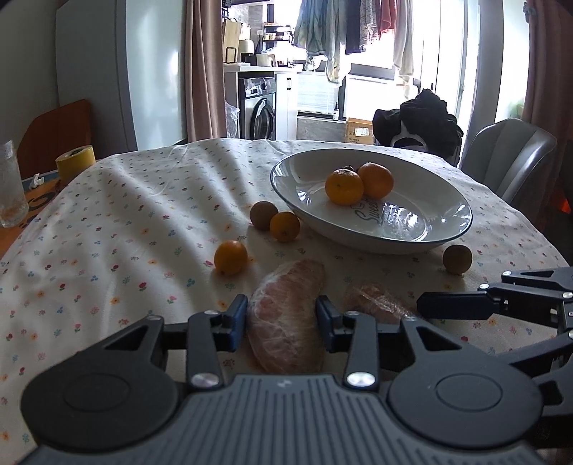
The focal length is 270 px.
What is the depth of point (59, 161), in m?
0.333
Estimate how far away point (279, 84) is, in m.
1.951
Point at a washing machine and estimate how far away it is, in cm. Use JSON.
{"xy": [257, 118], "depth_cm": 171.1}
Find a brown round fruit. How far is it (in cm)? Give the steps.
Pixel: (263, 210)
Opposite edges: (255, 227), (269, 201)
Size in pixels = √((269 − 255)² + (227 − 201)²) = 30 px
Physical size ≈ 2.6 cm
Distance = focal length × physical size / size in pixels = 270 × 2.6 / 30 = 23.4 cm
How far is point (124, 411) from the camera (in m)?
0.042
